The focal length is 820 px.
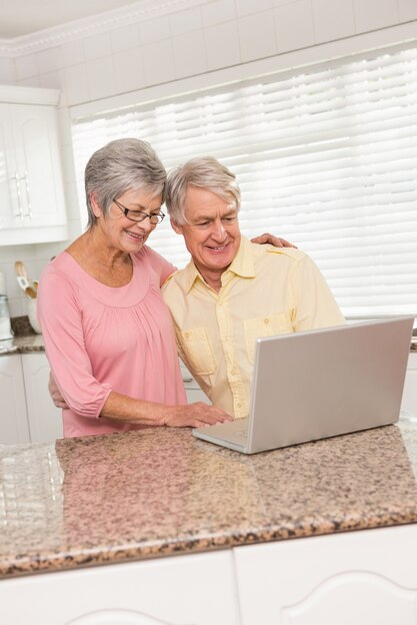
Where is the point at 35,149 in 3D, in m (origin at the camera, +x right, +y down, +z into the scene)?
(-0.92, -0.87, 4.36)

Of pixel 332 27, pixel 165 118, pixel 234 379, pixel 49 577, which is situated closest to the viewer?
pixel 49 577

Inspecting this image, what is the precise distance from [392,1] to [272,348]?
2.52 meters

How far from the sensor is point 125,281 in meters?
2.16

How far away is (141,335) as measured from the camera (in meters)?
2.08

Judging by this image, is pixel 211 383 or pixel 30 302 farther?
pixel 30 302

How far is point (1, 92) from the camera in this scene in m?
4.18

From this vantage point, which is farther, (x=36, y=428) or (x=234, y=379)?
(x=36, y=428)

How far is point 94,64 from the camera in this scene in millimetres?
4371

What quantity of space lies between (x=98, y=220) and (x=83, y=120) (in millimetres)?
2569

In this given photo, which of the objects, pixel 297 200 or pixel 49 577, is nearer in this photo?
pixel 49 577

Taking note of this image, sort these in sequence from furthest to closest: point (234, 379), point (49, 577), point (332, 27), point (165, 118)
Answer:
point (165, 118) > point (332, 27) > point (234, 379) > point (49, 577)

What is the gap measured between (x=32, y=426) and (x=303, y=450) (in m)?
2.78

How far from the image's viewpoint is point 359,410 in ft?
5.33

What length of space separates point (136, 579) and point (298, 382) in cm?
45

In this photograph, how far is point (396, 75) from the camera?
11.6ft

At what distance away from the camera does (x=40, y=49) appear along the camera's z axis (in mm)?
4523

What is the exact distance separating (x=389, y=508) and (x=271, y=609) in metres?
0.24

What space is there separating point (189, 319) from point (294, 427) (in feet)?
2.20

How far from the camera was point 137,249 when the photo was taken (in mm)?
2068

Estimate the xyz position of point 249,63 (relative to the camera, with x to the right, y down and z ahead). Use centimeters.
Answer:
(19, -117, 385)

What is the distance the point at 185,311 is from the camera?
86.0 inches

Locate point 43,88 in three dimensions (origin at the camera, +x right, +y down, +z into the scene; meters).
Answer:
(-0.89, -1.22, 4.45)
